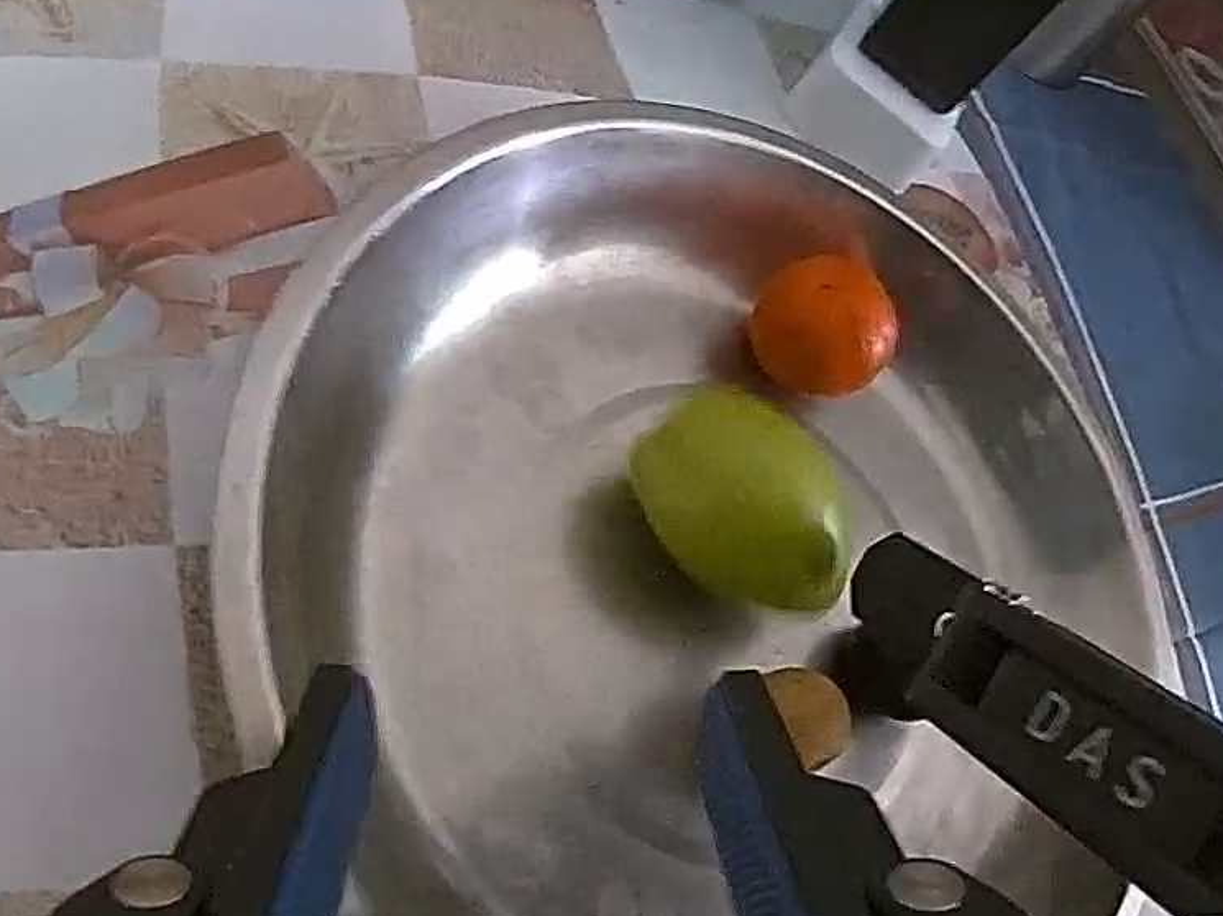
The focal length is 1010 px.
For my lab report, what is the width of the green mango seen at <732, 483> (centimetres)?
5.0 cm

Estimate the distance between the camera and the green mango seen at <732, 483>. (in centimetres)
19.3 cm

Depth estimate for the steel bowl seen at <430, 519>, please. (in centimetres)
20.0 cm

